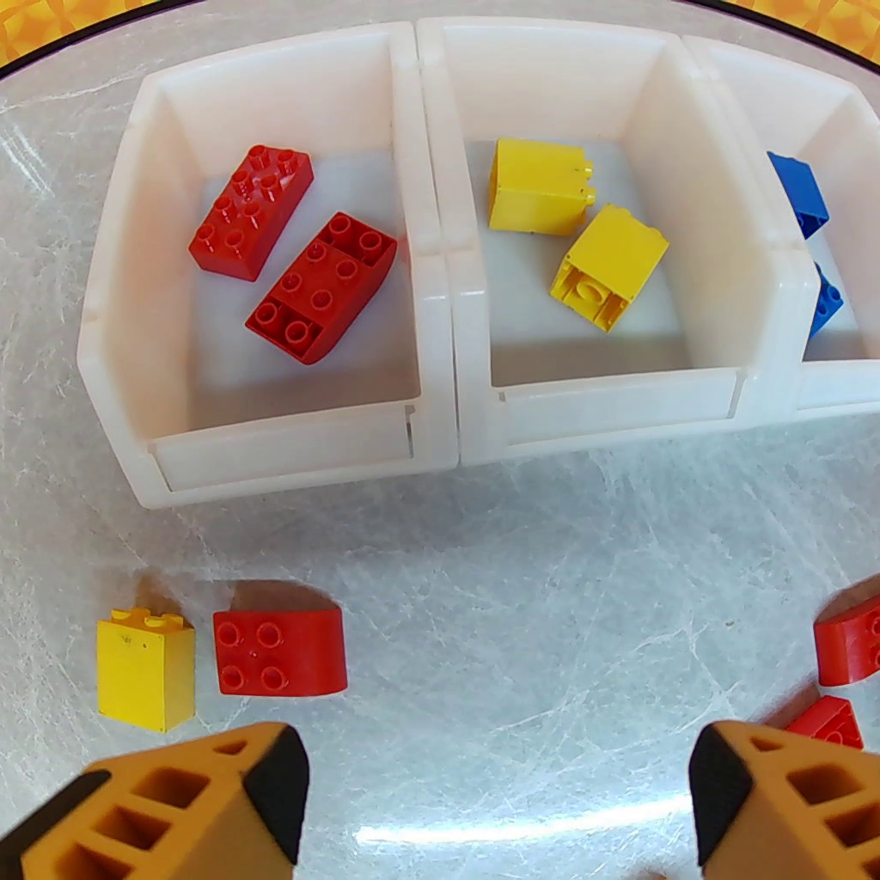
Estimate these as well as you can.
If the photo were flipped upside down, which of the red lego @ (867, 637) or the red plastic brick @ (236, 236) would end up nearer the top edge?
The red lego.
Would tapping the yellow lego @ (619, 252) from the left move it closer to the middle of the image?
No.
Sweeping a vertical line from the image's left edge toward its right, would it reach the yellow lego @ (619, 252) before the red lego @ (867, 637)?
Yes.
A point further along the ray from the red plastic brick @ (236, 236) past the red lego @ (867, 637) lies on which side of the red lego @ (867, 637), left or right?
Right.
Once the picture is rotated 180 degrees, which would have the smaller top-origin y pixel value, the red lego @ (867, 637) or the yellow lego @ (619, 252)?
The red lego.
